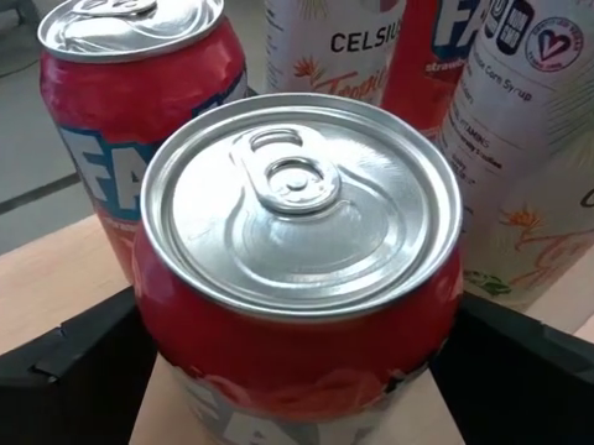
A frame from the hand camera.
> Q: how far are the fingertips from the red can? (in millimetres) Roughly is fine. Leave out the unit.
48
